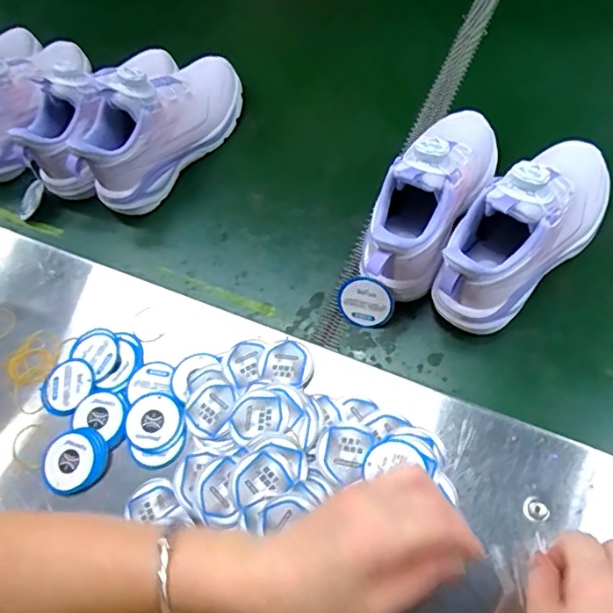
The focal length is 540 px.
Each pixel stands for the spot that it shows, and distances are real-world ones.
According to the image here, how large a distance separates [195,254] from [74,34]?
456 millimetres

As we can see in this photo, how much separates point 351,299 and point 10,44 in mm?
540

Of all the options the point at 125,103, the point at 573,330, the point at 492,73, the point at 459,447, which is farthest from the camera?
the point at 492,73

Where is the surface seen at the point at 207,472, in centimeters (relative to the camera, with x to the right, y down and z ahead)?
(-7.6, 12.8, 42.0)

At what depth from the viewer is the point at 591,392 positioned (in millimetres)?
435

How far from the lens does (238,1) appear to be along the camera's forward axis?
0.817m

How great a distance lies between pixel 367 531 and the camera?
28.6 centimetres

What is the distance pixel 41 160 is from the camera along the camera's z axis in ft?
1.841

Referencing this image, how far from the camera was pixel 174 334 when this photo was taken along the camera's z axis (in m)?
0.494

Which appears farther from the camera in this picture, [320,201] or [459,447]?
[320,201]

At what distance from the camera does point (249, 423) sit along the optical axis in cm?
43.3

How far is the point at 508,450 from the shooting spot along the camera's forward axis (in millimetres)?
404

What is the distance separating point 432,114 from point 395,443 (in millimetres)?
360

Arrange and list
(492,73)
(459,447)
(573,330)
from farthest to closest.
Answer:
1. (492,73)
2. (573,330)
3. (459,447)

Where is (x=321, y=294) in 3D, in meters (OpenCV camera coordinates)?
(0.015, -0.011, 0.515)

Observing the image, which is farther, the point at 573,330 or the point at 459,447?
the point at 573,330

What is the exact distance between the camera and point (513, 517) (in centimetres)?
38.1

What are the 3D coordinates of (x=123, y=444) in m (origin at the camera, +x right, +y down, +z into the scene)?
(-0.151, 0.114, 0.450)

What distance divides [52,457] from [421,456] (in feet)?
0.978

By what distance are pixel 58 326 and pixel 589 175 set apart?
50.4cm

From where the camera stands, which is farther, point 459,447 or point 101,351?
point 101,351

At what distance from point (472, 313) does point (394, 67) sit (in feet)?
2.369

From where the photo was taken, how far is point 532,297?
18.52 inches
